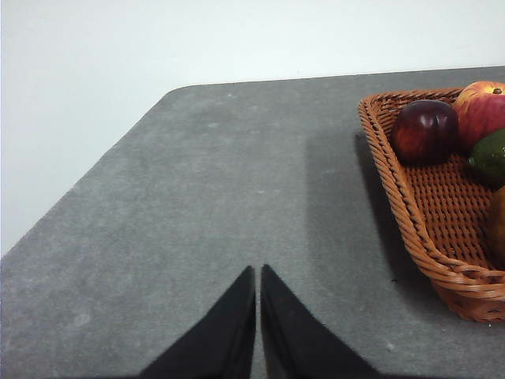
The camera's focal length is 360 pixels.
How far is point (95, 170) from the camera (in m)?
0.460
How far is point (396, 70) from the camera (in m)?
0.692
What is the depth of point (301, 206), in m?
0.351
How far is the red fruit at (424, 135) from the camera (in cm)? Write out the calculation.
Actual size ~ 6.2 cm
Edge pixels: (424, 100), (424, 163)
Apparent size = 163 - 100 = 63 px
Depth = focal length * actual size / apparent size = 360 * 6.2 / 63 = 35.4 cm
